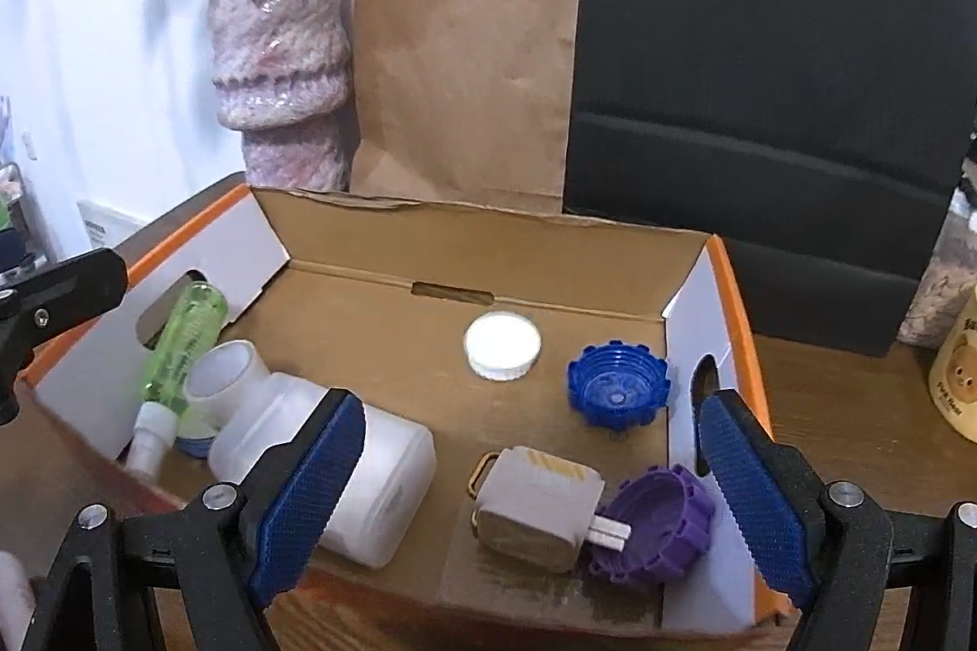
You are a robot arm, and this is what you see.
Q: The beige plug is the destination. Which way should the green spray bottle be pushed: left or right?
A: right
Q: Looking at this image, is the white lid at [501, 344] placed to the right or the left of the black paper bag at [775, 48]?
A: left
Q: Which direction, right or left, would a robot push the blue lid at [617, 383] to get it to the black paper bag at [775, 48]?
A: right
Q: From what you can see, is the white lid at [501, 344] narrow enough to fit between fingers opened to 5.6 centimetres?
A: yes
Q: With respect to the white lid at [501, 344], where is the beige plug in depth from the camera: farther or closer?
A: closer
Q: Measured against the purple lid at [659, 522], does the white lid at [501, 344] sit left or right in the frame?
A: left
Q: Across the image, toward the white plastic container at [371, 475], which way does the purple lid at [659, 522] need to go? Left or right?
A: left
